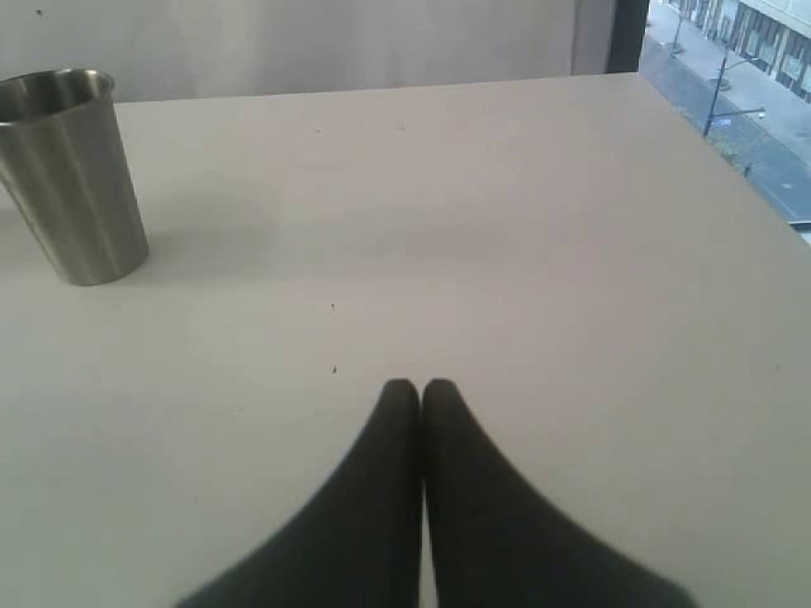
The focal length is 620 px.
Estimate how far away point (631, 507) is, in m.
0.282
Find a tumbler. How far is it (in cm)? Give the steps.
Location: (70, 177)
Endpoints: (43, 71), (89, 286)
Apparent size = sqrt((89 - 43)^2 + (286 - 71)^2) = 220 px
Actual size ≈ 14.6 cm
Depth = focal length * actual size / apparent size = 620 * 14.6 / 220 = 41.1 cm
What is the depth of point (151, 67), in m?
0.776
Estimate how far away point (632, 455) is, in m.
0.305
